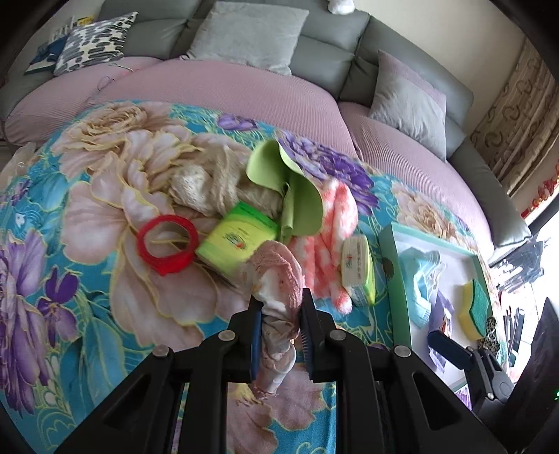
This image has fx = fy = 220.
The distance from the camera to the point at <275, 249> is 0.116 metres.
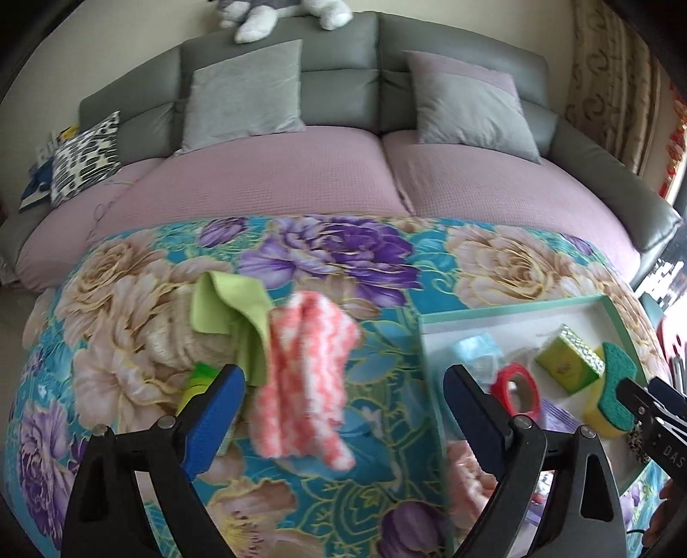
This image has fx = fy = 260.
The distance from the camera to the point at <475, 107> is 0.527 metres.
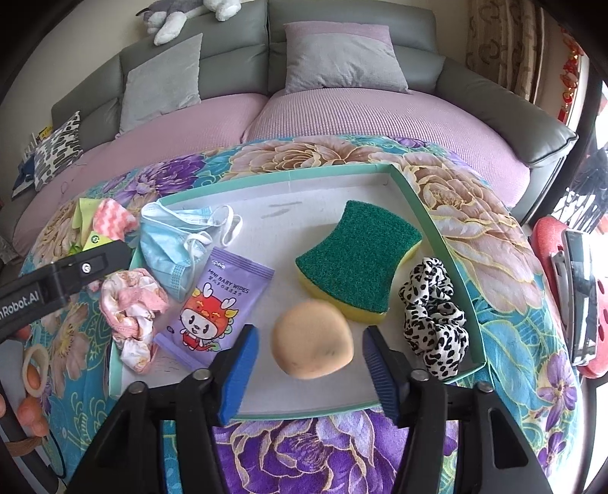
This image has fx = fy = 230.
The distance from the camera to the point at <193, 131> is 0.450 metres.
